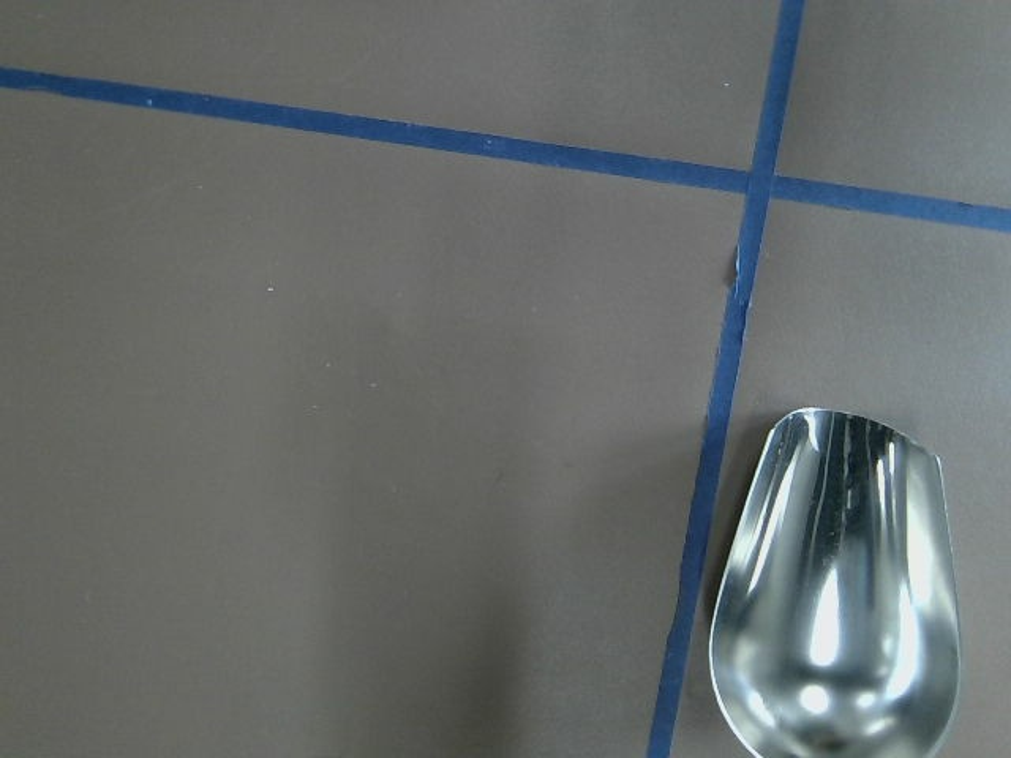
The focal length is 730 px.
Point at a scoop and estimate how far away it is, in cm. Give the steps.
Pixel: (833, 640)
Edges: (722, 583), (953, 583)
Size in pixels = 953 - 722 = 231 px
True size ≈ 9.4 cm
Depth = focal length * true size / size in pixels = 730 * 9.4 / 231 = 29.7 cm
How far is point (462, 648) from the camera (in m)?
0.340
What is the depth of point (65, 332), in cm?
35.5
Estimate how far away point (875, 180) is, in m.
0.322
